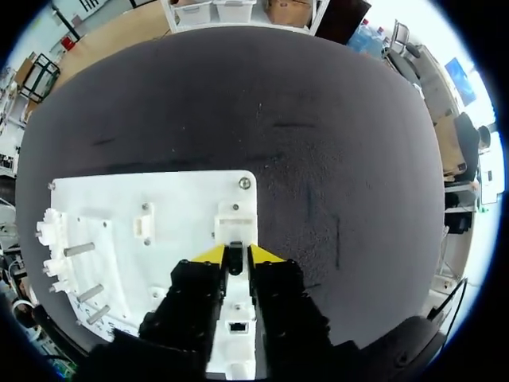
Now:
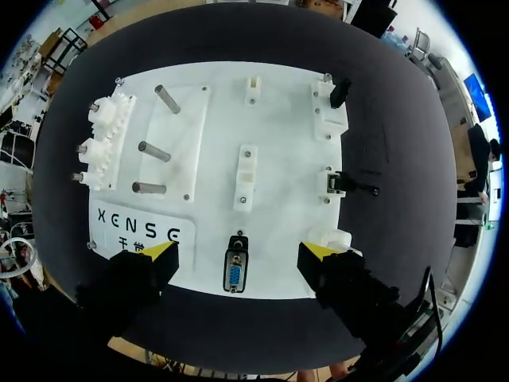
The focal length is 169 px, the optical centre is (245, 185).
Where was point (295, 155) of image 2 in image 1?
hidden
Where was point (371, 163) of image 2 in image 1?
[305, 282]
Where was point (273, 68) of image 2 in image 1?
[168, 183]
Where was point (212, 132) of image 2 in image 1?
[125, 271]
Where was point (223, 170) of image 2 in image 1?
[142, 303]
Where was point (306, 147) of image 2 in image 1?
hidden
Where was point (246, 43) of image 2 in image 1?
[145, 130]
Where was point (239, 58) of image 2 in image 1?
[136, 163]
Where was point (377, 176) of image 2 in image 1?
[312, 292]
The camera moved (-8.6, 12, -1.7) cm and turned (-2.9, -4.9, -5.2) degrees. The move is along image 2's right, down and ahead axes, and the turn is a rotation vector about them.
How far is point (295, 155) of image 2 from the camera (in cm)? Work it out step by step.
Same point in image 1: hidden, so can't triangulate
Depth ~ 14.9 cm
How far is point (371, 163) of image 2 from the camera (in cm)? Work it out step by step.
Same point in image 1: (305, 282)
Lens distortion: too large to triangulate
Depth ~ 15.5 cm
